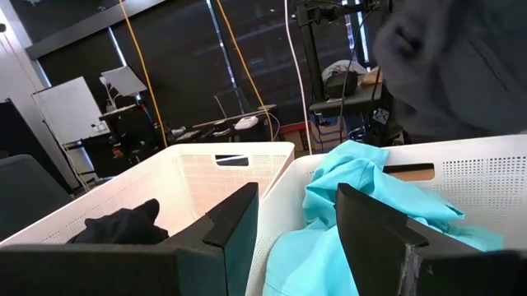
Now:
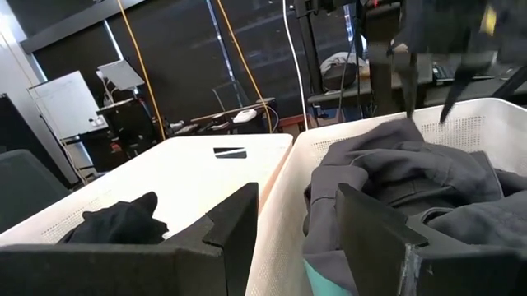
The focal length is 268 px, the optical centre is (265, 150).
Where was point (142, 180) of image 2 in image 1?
[144, 187]
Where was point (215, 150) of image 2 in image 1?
[216, 156]
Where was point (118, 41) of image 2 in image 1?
[122, 48]
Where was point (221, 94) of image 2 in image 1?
[223, 100]
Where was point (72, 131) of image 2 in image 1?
[75, 137]
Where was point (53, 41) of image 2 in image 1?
[58, 47]
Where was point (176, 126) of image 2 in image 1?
[178, 132]
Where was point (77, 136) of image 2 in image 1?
[79, 142]
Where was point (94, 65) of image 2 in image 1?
[97, 71]
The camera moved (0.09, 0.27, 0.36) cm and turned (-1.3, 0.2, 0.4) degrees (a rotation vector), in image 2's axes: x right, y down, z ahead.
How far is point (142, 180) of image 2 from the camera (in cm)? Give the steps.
Same point in image 1: (144, 187)
Lens distortion: small
With the camera's turn undone = (144, 187) rotated by (1.3, -0.2, -0.4) degrees = (143, 182)
Parallax in y = 182 - 180 = 2 px, too small to triangulate
Depth by eye: about 53.0 cm
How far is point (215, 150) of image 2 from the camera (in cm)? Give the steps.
Same point in image 1: (216, 156)
Lens distortion: small
With the camera's turn undone = (216, 156) rotated by (1.3, -0.2, -0.4) degrees = (215, 150)
Parallax in x = 215 - 215 = 0 px, too small to triangulate
Depth by eye: about 59.5 cm
